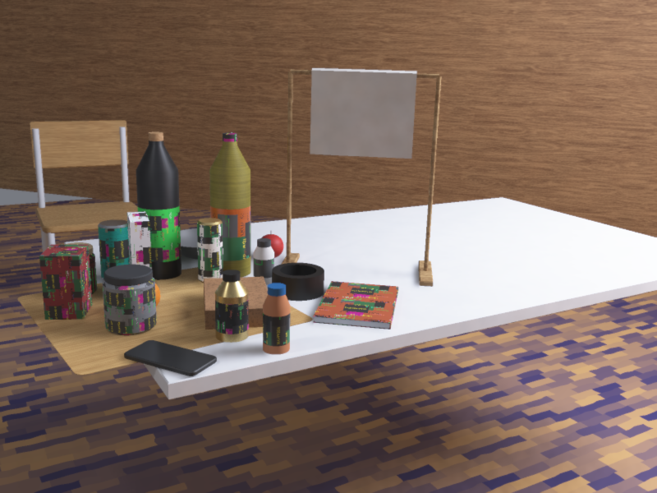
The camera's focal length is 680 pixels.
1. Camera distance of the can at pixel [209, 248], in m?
1.44 metres.
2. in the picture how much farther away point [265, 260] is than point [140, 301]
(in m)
0.28 metres.
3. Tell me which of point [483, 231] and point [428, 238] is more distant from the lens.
Point [483, 231].
